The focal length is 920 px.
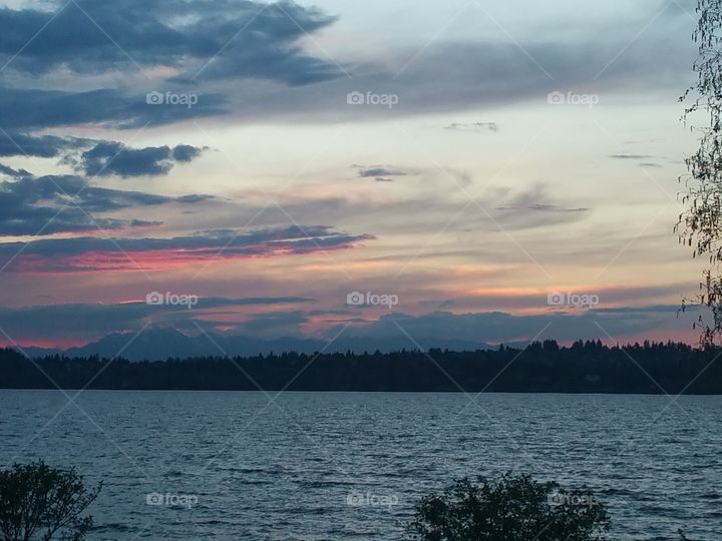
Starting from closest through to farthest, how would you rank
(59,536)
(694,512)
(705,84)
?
(705,84) < (59,536) < (694,512)

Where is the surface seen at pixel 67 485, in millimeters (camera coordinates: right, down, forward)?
(-8019, 5880, 24993)

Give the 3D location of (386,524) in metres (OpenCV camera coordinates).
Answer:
(1.68, 16.72, 60.33)

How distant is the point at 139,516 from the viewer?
64.7 metres

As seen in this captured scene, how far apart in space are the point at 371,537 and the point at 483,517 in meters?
37.5

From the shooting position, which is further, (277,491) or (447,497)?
(277,491)

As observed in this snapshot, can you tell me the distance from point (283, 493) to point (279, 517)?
47.3 ft

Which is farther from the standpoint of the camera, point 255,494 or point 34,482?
point 255,494

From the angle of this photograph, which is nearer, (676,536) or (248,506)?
(676,536)

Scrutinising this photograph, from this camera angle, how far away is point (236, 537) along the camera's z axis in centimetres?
5584

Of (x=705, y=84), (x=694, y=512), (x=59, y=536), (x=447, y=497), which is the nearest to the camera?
(x=705, y=84)

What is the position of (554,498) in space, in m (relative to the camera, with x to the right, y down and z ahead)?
(4.42, 5.23, 21.04)

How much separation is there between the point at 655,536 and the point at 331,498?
1053 inches

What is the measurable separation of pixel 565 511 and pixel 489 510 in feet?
5.89

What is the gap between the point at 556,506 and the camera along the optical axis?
67.5ft

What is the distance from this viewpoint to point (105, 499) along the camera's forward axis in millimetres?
73696

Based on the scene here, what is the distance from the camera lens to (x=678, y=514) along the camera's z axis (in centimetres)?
6840

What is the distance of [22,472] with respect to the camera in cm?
2447

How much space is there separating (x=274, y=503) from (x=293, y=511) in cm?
518

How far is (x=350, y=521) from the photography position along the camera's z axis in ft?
202

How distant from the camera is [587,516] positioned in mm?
20076

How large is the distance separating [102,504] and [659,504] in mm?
44132

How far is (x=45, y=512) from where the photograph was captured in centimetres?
2471
